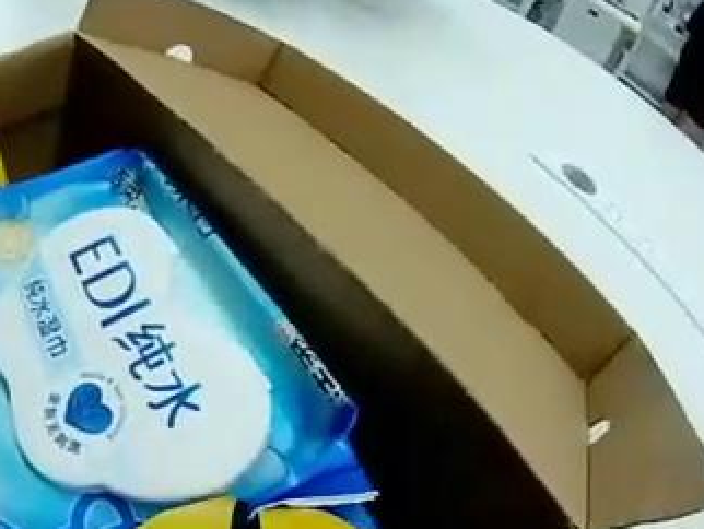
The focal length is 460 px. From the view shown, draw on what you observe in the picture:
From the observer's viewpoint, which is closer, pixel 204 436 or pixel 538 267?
pixel 204 436

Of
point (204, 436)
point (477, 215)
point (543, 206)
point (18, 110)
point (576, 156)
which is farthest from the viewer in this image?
point (576, 156)

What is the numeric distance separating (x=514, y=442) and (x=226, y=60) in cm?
28.3

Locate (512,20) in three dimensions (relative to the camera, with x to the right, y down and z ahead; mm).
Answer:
(348, -483, 798)

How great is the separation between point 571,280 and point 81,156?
0.27m

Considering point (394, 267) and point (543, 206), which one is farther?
point (543, 206)

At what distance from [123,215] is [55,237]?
0.03m

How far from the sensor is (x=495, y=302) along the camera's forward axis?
8.53 inches

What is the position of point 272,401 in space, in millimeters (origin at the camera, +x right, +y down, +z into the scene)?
(-22, 39, 127)

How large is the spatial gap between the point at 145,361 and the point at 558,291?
20.4cm

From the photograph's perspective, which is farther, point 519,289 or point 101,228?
point 519,289

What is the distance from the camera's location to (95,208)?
0.16 metres

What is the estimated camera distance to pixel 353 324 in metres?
0.12

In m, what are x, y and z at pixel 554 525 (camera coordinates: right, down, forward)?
(0.054, 0.061, 0.093)

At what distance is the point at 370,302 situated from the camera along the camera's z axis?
0.392 ft

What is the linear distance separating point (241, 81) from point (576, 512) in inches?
12.01

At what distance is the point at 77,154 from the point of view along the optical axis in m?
0.22

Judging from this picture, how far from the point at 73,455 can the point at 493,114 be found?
1.448 feet

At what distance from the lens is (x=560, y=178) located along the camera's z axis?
384mm

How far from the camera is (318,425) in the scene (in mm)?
123

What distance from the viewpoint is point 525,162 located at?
380mm

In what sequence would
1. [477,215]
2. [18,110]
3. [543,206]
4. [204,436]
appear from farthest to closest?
[543,206], [477,215], [18,110], [204,436]

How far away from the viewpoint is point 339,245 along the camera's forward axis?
0.430 ft
